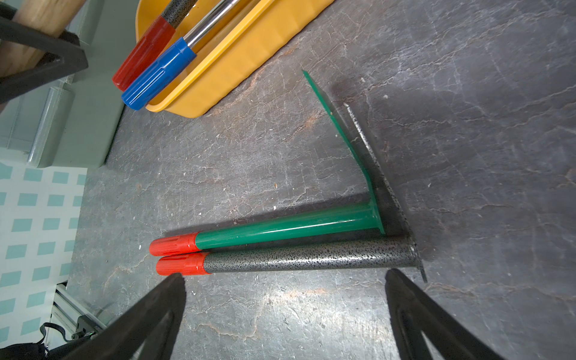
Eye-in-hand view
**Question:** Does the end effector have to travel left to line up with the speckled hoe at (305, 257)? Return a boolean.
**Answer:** False

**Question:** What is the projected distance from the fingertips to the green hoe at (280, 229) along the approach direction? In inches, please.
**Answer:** 3.9 inches from the fingertips.

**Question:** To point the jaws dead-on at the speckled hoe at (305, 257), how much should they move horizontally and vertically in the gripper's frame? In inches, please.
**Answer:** Go 0.7 inches right and 2.2 inches down.

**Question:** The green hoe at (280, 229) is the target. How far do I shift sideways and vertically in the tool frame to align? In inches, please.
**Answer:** The gripper should go 0.2 inches left and 2.1 inches down.

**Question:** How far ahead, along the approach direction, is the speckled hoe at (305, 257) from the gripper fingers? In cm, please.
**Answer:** Around 7.0 centimetres forward.

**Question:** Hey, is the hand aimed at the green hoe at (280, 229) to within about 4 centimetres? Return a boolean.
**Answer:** False

